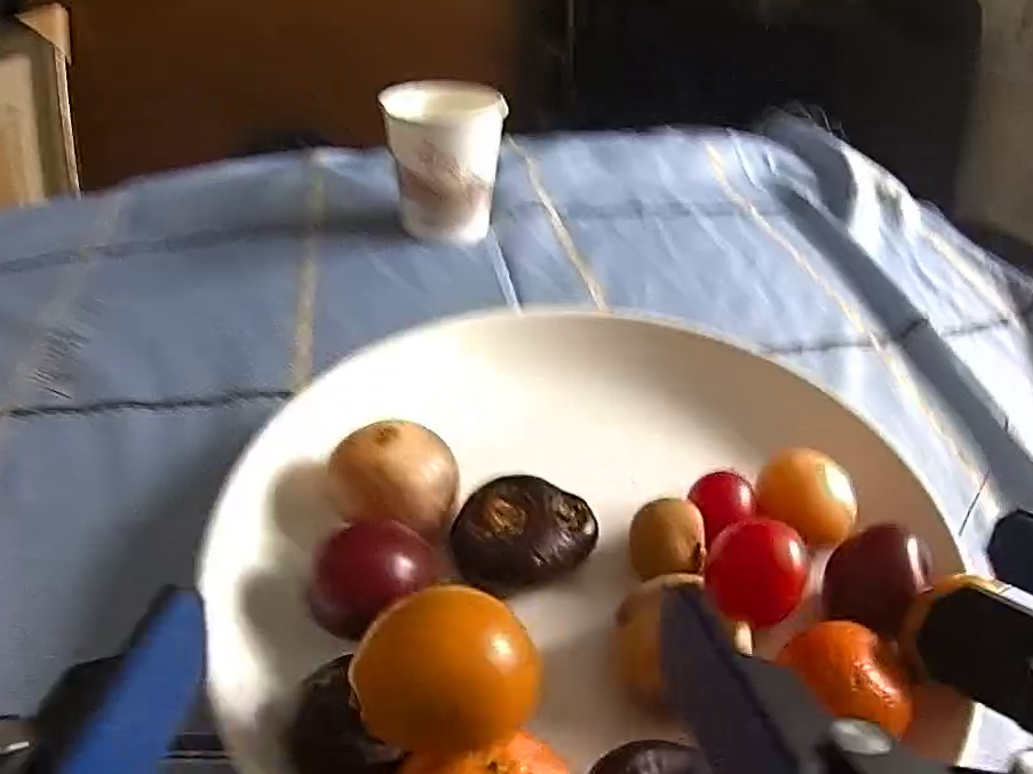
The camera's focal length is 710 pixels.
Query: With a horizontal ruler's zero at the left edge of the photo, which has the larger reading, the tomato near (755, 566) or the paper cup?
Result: The tomato.
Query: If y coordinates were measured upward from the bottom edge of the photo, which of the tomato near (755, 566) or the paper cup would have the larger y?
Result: The paper cup.
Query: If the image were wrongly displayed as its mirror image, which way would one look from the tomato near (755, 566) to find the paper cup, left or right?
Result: Right.
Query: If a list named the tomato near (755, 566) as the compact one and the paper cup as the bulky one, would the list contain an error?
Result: No.
